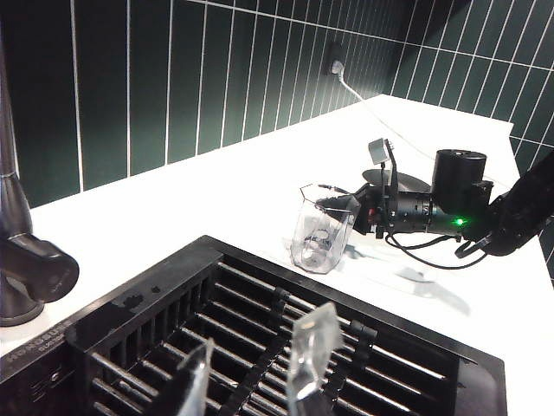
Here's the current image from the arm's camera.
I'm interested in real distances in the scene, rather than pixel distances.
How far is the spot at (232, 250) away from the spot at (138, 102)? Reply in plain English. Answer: Taking depth into account, the spot at (232, 250) and the spot at (138, 102) are 23.6 cm apart.
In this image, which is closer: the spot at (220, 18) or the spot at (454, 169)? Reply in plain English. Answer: Of the spot at (454, 169) and the spot at (220, 18), the one nearer the lens is the spot at (454, 169).
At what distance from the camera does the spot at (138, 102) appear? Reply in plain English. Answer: The z-distance from the camera to the spot at (138, 102) is 53.2 cm.
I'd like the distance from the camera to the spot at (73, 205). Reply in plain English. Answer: In this image, the depth of the spot at (73, 205) is roughly 47.6 cm.
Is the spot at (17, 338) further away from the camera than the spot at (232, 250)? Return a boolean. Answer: False
